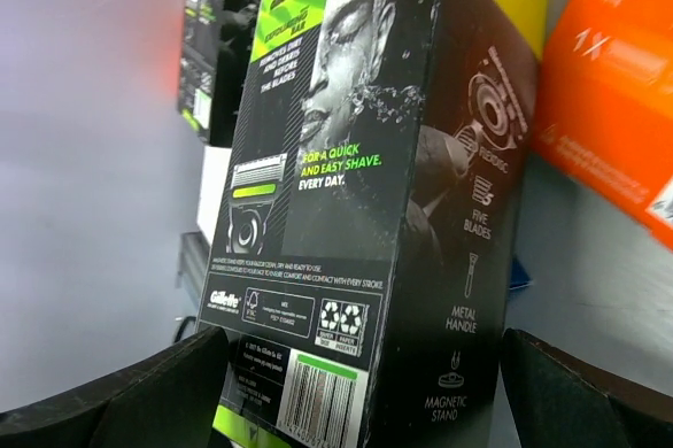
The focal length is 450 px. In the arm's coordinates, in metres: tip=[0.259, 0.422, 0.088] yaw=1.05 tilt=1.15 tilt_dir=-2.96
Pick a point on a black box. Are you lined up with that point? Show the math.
Black box: pixel (358, 276)
Spot straight below the gripper: (356, 331)
Gap right in the image ≈ 0.032 m
Gap up in the image ≈ 0.023 m
Image right, in the arm's axes = (cos(yaw), sin(yaw)) = (cos(1.05), sin(1.05)) = (0.498, 0.867)
Image up, in the arm's axes = (-sin(yaw), cos(yaw)) = (-0.867, 0.498)
Move = gap right × image right + gap up × image up = 0.032 × (0.498, 0.867) + 0.023 × (-0.867, 0.498) = (-0.004, 0.039) m
Goal = tip + move = (0.259, 0.422) + (-0.004, 0.039) = (0.255, 0.461) m
Distance to move = √((-0.004)² + 0.039²) = 0.039 m
Lined up (within 0.02 m)? 0.039 ≥ 0.02, so no
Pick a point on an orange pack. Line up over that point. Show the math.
Orange pack: pixel (636, 108)
Spot straight below the gripper: (356, 331)
Gap right in the image ≈ 0.060 m
Gap up in the image ≈ 0.068 m
Image right, in the arm's axes = (cos(yaw), sin(yaw)) = (cos(1.05), sin(1.05)) = (0.498, 0.867)
Image up, in the arm's axes = (-sin(yaw), cos(yaw)) = (-0.867, 0.498)
Move = gap right × image right + gap up × image up = 0.060 × (0.498, 0.867) + 0.068 × (-0.867, 0.498) = (-0.029, 0.086) m
Goal = tip + move = (0.259, 0.422) + (-0.029, 0.086) = (0.230, 0.508) m
Distance to move = √((-0.029)² + 0.086²) = 0.091 m
Lined up to begin with (within 0.02 m)? 0.091 ≥ 0.02, so no
